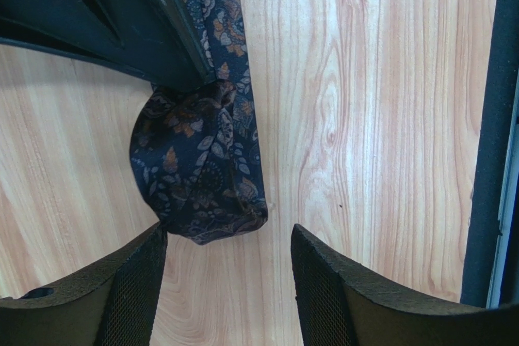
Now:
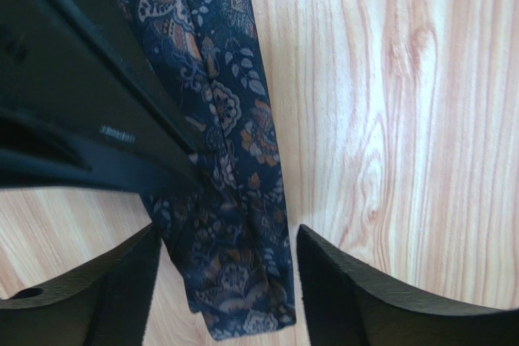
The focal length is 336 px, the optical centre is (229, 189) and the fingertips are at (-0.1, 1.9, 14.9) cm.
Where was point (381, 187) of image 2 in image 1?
[337, 110]
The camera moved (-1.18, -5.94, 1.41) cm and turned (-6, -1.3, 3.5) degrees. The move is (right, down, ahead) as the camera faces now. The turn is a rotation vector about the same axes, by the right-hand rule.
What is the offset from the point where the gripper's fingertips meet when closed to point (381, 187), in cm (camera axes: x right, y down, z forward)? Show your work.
Match in image 1: (337, 110)
Lens distortion: small
Corrected for the turn = (337, 110) rotated by (6, 1.3, -3.5) degrees = (343, 64)
Disparity in y = 64 − 187 = -123 px
Pixels from centre = 64 − 189 = -125 px
Depth = (focal length × move down − pixels from centre × move ahead) ÷ disparity = (336 × (-5.94) − (-125) × 1.41) ÷ (-123) = (-1995.84 − (-176.25)) ÷ (-123) = -1819.59 ÷ (-123) = 14.8 cm
Right of the camera = (x − centre x) × depth ÷ focal length = (381 − 229) × 14.8 ÷ 336 = 6.7 cm
Down from the camera = (y − centre y) × depth ÷ focal length = (187 − 189) × 14.8 ÷ 336 = -0.1 cm
From the fingertips = (right, down, depth) − fingertips = (6.7, -0.1, 14.8) − (-0.1, 1.9, 14.9) = (6.8, -2.0, -0.1) cm
Between the fingers? no
